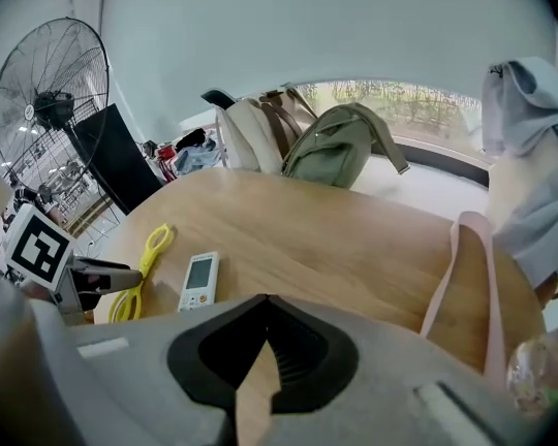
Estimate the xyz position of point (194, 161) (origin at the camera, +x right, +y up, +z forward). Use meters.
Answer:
(-0.387, 0.283, 0.629)

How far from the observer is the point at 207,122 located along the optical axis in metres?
0.80

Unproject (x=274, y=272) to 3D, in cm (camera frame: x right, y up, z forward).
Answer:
(-0.6, -6.1, 19.0)

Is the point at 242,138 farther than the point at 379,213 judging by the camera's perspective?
Yes

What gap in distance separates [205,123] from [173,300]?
101.7 centimetres

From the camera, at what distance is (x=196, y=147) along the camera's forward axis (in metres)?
0.68

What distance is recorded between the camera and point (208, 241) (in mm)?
249

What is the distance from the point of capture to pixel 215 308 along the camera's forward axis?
8.3 cm

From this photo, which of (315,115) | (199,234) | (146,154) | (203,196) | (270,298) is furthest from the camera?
(146,154)

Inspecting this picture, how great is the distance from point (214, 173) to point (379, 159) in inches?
20.94

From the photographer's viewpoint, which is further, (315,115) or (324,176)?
(315,115)

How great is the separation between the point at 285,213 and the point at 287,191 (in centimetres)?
6.2

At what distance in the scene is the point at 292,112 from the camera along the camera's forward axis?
16.20 inches

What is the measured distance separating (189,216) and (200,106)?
0.71 m

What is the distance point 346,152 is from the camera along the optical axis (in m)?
0.23

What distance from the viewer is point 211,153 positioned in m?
0.65

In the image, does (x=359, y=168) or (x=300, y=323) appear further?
(x=359, y=168)

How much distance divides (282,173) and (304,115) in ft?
0.84

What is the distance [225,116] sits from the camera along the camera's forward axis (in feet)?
1.04

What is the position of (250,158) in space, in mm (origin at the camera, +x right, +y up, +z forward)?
(-79, 181, 410)

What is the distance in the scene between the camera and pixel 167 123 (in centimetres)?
93.2

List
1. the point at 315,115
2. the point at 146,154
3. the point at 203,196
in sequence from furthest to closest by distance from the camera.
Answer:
the point at 146,154 > the point at 315,115 > the point at 203,196

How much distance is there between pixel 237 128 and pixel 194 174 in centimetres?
24.9
